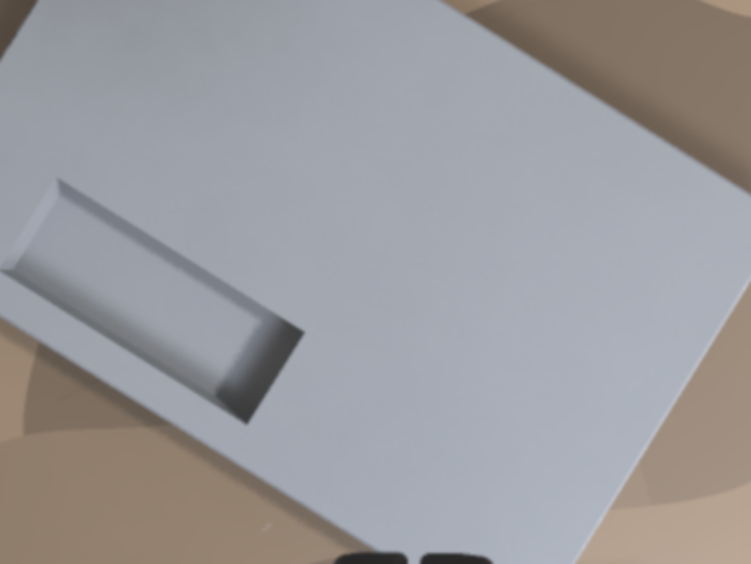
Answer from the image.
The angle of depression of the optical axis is 87 deg.
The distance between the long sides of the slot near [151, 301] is 1.6 cm.
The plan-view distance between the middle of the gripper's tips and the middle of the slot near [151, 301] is 4.3 cm.
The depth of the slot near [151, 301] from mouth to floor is 0.5 cm.
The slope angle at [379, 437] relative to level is 0 deg.
